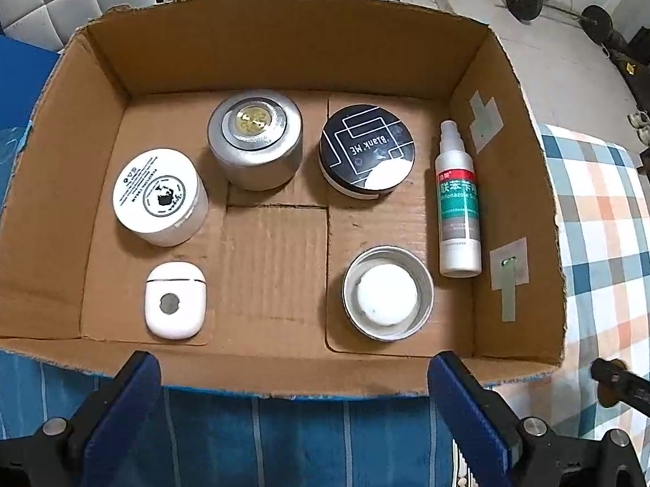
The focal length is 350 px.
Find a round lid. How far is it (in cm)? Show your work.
Location: (366, 150)
Edges: (321, 134), (412, 164)
Span in the image = sqrt((412 - 321)**2 + (164 - 134)**2) = 96 px
Real span ~ 7.0 cm
Distance = focal length * real span / span in the image = 350 * 7.0 / 96 = 25.5 cm
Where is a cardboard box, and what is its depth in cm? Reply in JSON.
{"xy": [137, 81], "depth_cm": 26.8}
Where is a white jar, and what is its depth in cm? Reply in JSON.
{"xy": [159, 198], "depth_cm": 22.2}
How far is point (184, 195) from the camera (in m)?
0.223
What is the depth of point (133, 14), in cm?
19.3
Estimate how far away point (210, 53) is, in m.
0.242
